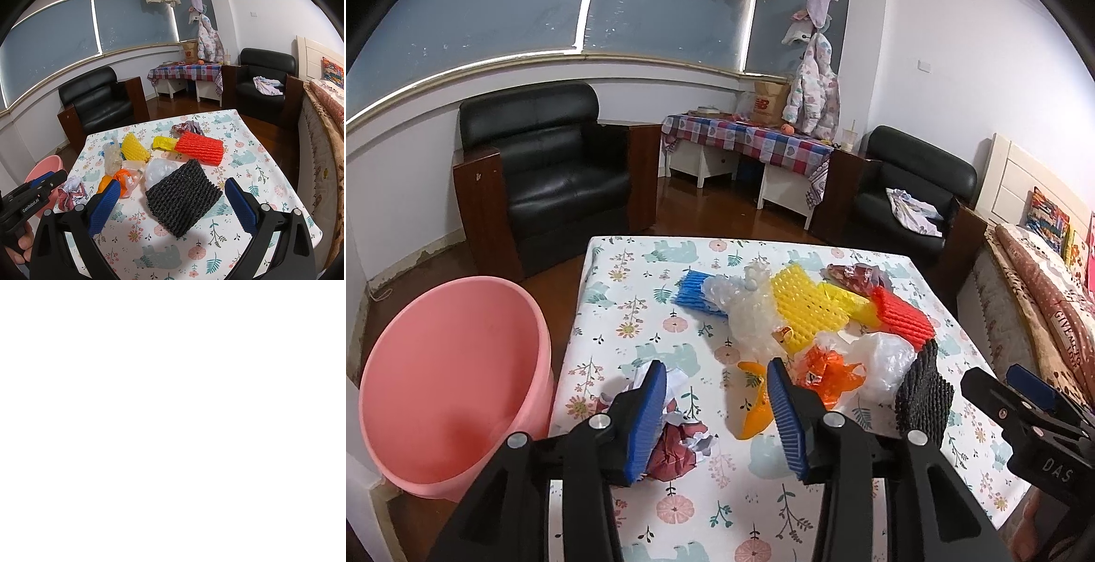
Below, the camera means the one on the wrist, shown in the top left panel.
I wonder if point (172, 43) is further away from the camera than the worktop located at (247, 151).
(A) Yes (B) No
(A)

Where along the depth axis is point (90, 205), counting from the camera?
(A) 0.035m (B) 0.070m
(B)

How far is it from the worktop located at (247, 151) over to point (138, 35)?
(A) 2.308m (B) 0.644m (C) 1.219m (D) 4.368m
(A)

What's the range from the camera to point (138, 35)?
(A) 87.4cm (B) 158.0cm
(B)

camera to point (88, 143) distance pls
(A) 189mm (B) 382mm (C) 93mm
(B)

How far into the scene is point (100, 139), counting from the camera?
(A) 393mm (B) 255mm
(A)

